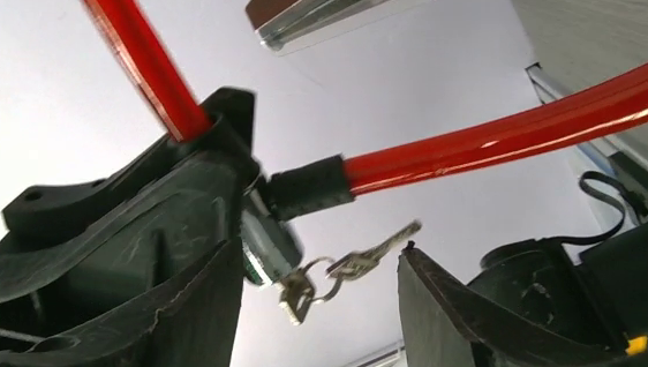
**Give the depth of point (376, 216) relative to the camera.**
664 mm

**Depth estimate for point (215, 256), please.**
127 mm

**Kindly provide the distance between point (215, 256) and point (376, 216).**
546 mm

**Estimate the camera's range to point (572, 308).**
298 mm

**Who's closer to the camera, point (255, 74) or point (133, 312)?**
point (133, 312)

